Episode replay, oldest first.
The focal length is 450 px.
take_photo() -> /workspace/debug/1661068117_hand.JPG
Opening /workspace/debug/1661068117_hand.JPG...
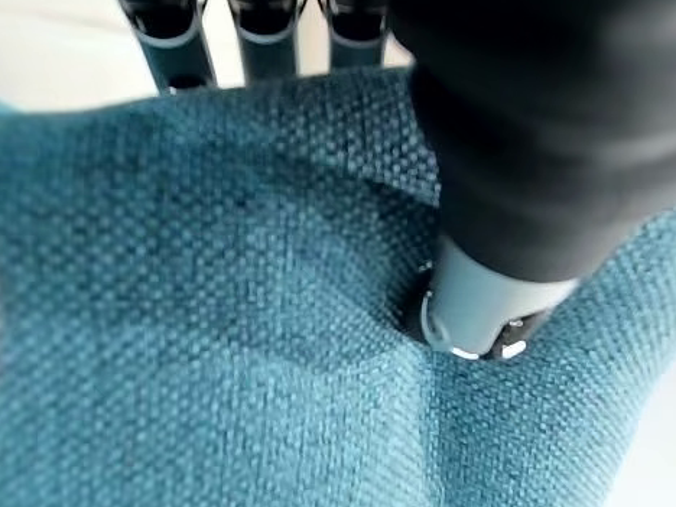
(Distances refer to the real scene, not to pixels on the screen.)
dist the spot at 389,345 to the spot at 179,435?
about 5cm
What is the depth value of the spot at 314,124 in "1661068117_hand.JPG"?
about 10cm
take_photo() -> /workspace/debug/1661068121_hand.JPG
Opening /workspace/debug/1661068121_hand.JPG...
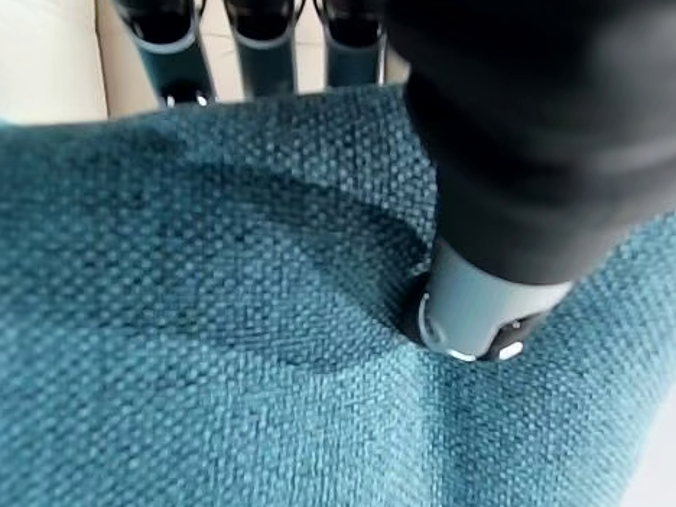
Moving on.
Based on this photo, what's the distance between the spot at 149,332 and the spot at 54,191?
about 3cm
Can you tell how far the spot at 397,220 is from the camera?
about 11cm
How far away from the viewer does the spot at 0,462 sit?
about 9cm
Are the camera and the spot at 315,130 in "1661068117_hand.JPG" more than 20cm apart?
no
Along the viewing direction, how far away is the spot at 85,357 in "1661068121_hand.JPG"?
about 9cm
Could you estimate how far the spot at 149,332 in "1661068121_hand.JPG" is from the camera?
about 9cm
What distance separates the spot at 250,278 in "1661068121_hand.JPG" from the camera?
about 10cm
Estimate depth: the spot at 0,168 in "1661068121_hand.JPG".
about 9cm
